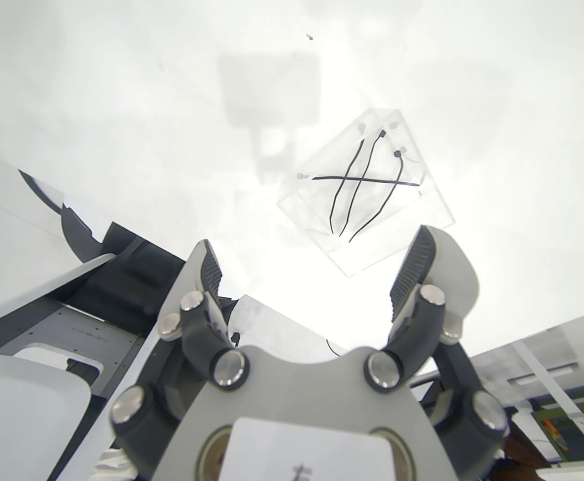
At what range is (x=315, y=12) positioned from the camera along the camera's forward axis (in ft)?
0.398

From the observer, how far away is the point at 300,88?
0.141 metres

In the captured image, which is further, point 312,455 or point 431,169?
point 431,169

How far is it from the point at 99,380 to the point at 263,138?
595 millimetres

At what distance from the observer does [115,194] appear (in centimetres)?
18.7

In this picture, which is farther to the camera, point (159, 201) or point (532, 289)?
point (532, 289)

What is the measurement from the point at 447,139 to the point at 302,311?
24.3 cm

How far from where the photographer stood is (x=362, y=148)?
161 mm

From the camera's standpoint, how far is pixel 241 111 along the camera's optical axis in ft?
0.491

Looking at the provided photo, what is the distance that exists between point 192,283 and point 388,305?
0.241 m

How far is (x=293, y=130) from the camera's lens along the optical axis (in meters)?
0.155

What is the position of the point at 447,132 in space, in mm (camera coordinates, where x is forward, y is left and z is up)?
(153, -105, 70)

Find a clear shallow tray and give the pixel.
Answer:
(439,205)

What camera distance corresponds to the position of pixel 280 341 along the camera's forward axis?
148.6cm

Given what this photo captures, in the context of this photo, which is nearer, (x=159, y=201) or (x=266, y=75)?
(x=266, y=75)

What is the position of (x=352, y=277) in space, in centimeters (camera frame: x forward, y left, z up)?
(23.5, -5.0, -6.1)

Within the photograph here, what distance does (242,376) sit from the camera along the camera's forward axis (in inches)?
2.13

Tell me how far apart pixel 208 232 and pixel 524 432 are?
339.7cm
